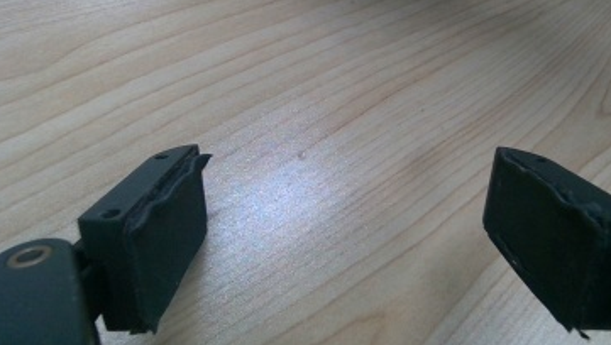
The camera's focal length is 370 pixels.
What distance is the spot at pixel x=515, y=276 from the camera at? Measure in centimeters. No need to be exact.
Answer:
approx. 11 cm
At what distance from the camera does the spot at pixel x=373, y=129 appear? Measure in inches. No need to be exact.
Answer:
approx. 5 in
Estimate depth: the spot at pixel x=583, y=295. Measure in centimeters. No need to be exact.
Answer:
approx. 7 cm
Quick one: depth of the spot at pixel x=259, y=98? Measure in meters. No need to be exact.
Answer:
approx. 0.13 m
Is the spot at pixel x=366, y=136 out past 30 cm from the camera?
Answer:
no
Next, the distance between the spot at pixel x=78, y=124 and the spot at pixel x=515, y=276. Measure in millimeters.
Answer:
approx. 146 mm
